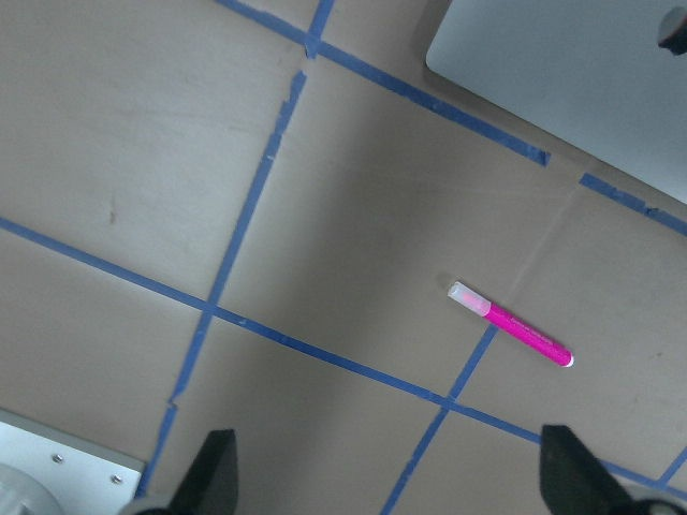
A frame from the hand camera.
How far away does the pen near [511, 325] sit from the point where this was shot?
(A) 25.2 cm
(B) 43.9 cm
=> (B) 43.9 cm
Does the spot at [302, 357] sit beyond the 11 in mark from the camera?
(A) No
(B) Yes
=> (B) Yes
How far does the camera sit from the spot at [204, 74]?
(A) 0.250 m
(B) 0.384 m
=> (B) 0.384 m
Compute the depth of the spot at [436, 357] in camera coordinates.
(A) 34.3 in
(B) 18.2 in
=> (B) 18.2 in
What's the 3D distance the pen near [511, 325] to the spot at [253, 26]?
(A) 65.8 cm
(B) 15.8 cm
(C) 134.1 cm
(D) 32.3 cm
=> (D) 32.3 cm
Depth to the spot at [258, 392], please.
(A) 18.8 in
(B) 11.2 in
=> (A) 18.8 in
